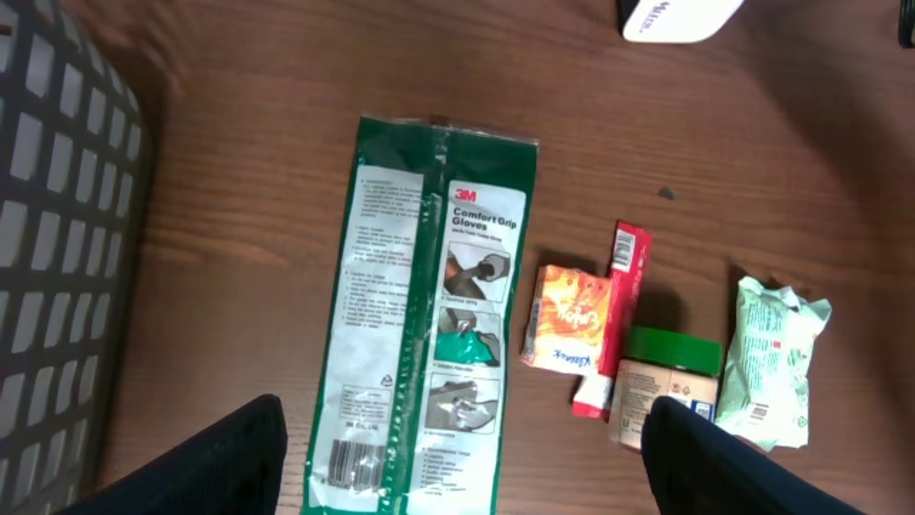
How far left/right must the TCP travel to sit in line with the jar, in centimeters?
14.2 cm right.
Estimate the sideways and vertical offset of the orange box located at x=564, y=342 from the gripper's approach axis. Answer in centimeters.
7.4 cm right / 12.9 cm down.
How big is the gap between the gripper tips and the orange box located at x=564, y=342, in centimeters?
25.1 cm.
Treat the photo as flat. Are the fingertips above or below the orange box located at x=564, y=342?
Below.
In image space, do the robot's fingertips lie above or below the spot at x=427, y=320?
Below.
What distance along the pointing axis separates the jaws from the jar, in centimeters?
17.8 cm.
